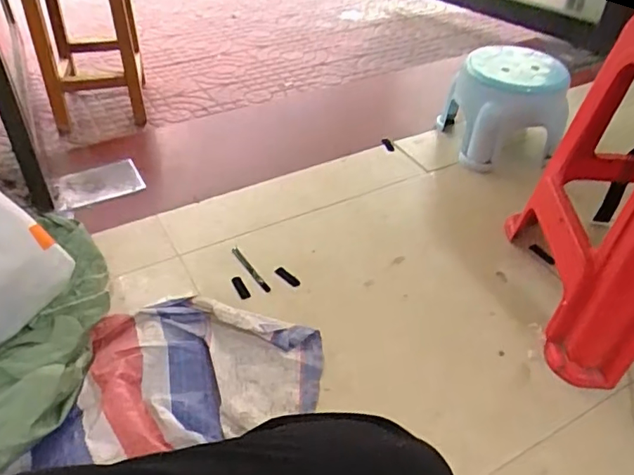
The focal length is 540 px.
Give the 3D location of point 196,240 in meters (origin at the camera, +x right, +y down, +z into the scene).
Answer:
(-0.232, 0.006, 1.043)

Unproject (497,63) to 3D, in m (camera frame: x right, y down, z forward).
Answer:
(0.439, -0.422, 1.315)

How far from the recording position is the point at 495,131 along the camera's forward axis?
1.266 metres

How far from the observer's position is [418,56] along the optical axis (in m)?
1.971

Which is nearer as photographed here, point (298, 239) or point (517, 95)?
point (298, 239)

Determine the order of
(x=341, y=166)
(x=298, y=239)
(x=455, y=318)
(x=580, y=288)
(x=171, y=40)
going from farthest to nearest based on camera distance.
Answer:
(x=171, y=40), (x=341, y=166), (x=298, y=239), (x=455, y=318), (x=580, y=288)

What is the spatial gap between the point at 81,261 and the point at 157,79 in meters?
0.773

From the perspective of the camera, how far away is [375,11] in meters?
2.514

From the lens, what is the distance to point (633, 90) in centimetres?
91.3

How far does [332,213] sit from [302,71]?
0.837 meters

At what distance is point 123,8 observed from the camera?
3.246 ft

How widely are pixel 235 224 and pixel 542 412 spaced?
0.632m

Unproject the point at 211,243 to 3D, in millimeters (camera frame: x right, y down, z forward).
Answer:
(-203, 11, 1040)

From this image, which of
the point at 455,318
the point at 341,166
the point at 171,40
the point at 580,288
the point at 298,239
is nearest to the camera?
the point at 580,288

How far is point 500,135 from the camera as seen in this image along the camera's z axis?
1.274 metres

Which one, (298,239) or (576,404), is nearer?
(576,404)

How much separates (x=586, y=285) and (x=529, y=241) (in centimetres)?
30.0

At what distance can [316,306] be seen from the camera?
36.65 inches

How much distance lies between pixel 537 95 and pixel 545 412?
771 millimetres

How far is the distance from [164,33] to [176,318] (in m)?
1.195

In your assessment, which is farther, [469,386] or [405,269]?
[405,269]

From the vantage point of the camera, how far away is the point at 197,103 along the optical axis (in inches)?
58.73

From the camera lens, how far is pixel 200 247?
1.031 metres
